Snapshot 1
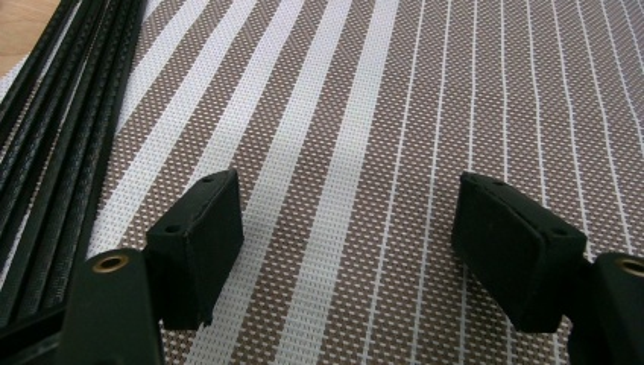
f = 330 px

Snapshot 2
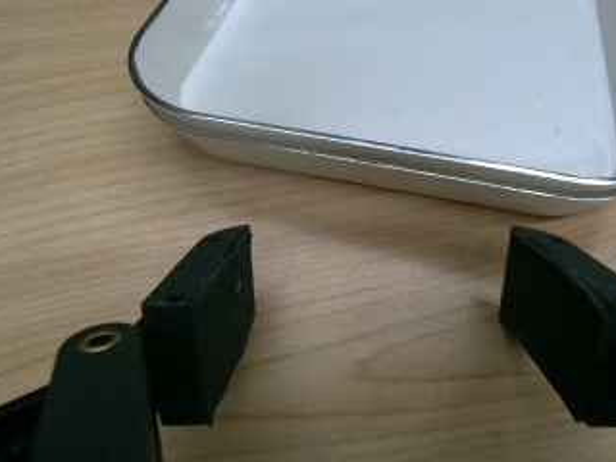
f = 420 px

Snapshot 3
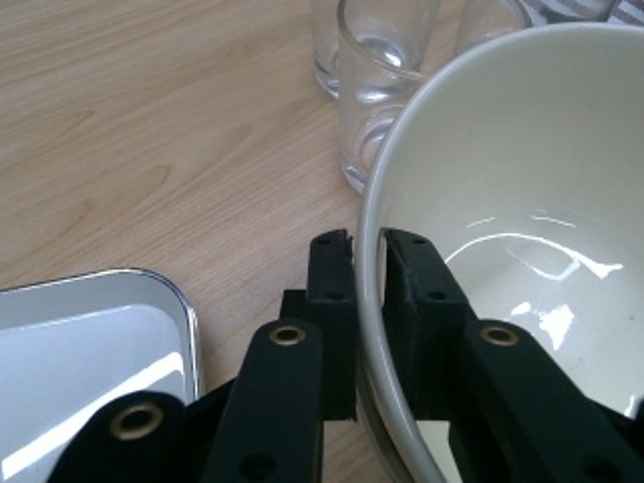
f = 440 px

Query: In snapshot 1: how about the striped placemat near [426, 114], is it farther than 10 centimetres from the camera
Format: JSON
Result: {"value": true}
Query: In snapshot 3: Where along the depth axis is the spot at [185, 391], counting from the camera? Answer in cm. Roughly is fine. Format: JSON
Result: {"value_cm": 17}
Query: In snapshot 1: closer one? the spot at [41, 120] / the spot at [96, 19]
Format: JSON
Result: {"value": "spot at [41, 120]"}
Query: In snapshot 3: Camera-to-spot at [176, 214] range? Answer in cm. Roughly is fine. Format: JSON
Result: {"value_cm": 22}
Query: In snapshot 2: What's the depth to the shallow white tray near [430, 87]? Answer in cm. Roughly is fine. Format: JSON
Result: {"value_cm": 15}
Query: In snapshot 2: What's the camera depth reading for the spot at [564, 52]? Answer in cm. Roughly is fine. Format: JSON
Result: {"value_cm": 15}
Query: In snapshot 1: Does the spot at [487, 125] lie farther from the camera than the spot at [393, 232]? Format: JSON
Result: {"value": true}
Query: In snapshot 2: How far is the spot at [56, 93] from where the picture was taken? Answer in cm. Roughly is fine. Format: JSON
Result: {"value_cm": 16}
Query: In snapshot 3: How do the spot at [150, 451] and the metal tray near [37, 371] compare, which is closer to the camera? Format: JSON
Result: {"value": "spot at [150, 451]"}
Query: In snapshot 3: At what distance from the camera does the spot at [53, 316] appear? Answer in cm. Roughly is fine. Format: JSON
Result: {"value_cm": 18}
